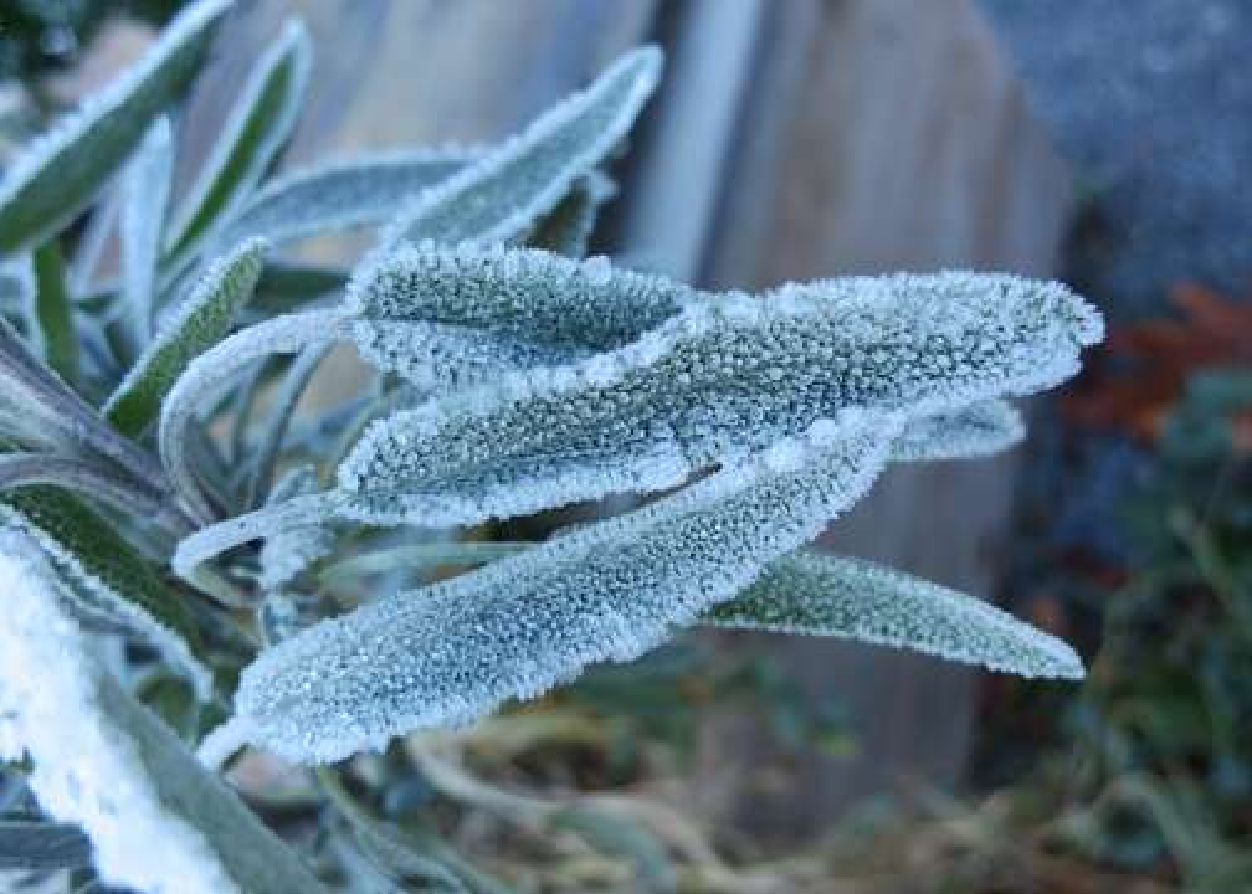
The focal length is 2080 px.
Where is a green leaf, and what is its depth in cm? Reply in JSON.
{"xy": [547, 604], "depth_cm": 17.1}
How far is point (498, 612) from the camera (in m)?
0.172
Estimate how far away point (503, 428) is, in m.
0.164
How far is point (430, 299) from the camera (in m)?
0.164
